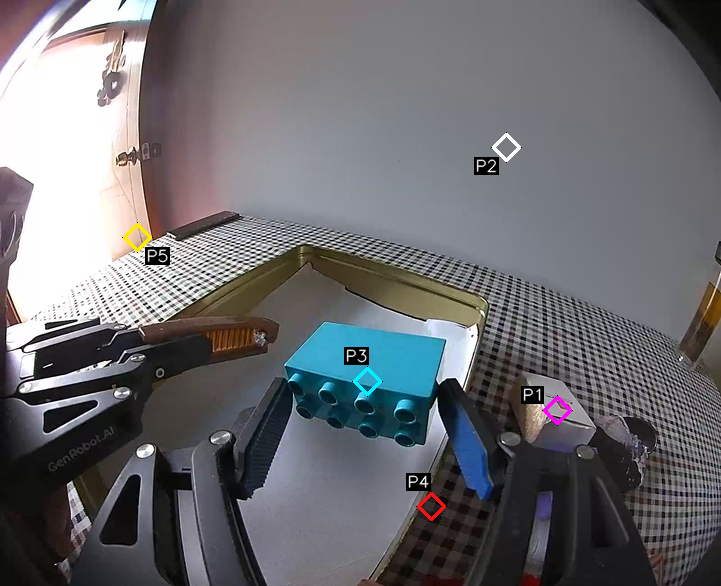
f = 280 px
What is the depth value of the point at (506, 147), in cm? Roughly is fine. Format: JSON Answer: {"value_cm": 30}
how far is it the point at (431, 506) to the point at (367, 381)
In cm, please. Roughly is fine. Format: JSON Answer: {"value_cm": 10}
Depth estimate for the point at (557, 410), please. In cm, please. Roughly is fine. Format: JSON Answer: {"value_cm": 12}
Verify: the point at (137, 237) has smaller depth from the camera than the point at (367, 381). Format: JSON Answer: {"value": false}
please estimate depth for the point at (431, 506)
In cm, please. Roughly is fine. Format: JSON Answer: {"value_cm": 12}
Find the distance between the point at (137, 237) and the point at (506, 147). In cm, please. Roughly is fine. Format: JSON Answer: {"value_cm": 109}
